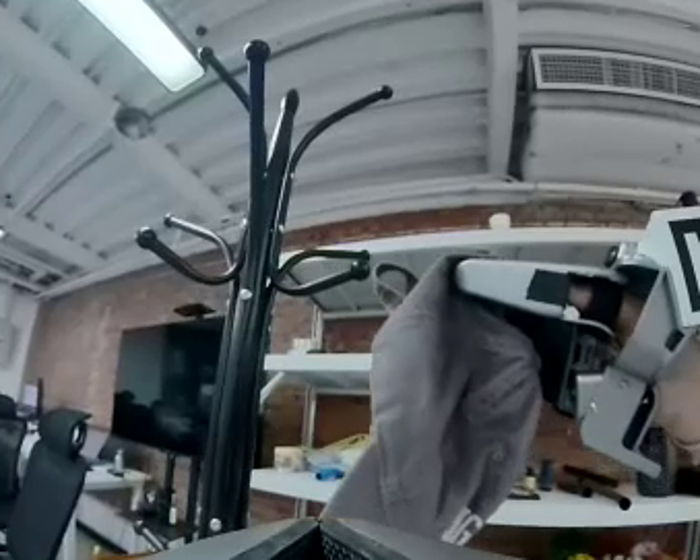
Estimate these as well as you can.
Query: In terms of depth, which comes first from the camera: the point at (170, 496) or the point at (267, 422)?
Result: The point at (170, 496) is nearer the lens.
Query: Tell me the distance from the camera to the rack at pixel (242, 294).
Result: Estimated at 1.1 ft.
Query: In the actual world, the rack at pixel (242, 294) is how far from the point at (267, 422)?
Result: 5.0 ft or so.
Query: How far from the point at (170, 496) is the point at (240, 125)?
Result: Roughly 7.1 ft.
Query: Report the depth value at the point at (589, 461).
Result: I'd say 3.6 ft.
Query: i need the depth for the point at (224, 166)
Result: That's 7.0 ft.
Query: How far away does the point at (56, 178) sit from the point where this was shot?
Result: Roughly 6.4 ft.
